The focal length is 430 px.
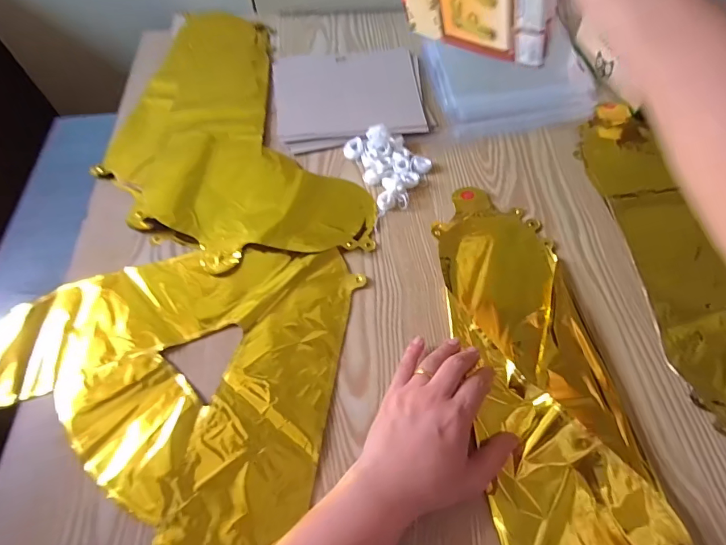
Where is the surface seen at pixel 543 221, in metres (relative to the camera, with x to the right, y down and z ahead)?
(0.205, -0.058, 0.478)

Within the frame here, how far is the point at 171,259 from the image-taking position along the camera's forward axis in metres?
0.469

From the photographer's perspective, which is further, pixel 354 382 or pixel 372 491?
pixel 354 382

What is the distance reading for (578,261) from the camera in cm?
44.8

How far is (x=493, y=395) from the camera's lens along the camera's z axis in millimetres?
380

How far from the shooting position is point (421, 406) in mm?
334

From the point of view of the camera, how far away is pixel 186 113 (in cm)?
56.8

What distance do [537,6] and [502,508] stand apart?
15.97 inches

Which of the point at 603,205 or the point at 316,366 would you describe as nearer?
the point at 316,366

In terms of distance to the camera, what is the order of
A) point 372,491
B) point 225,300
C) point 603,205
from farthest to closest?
point 603,205 → point 225,300 → point 372,491

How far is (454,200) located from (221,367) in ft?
1.009

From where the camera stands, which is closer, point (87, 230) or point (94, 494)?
point (94, 494)

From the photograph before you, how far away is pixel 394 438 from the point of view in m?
0.327

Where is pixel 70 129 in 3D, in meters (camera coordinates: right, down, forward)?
(-0.416, -0.204, 0.617)

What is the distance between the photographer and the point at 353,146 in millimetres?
534

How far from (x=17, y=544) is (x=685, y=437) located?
53.8 cm

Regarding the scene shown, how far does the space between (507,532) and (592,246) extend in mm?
297

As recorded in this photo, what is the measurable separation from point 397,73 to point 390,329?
15.67 inches

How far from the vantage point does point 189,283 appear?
0.449m

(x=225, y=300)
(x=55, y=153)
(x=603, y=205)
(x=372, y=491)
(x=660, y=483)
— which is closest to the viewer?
(x=372, y=491)

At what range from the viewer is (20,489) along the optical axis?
356mm

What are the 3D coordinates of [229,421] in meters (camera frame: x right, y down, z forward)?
(-0.114, 0.127, 0.372)

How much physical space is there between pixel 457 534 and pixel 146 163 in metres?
0.510
